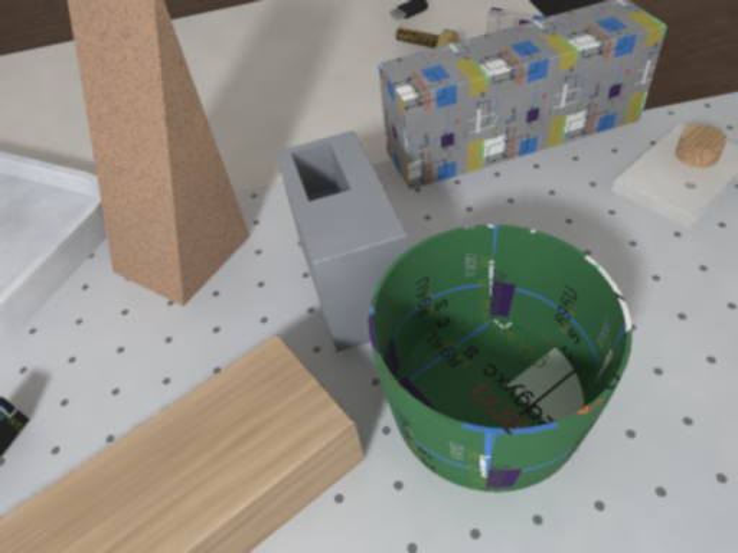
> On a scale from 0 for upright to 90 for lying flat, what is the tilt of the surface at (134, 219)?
21°
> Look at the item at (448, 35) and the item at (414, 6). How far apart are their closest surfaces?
3.8 cm
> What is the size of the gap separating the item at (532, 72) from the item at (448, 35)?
9.3 cm
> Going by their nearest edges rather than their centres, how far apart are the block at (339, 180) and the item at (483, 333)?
0.4 cm
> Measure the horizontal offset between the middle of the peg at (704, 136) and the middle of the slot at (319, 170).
23.8 cm
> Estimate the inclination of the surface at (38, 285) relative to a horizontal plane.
90°
